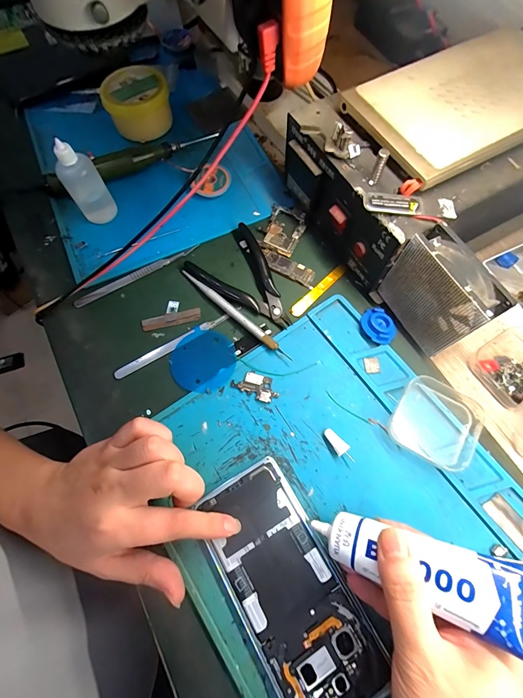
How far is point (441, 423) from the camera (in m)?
0.258
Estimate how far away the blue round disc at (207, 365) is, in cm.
29.5
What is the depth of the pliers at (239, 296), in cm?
32.1
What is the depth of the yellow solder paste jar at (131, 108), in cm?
38.1
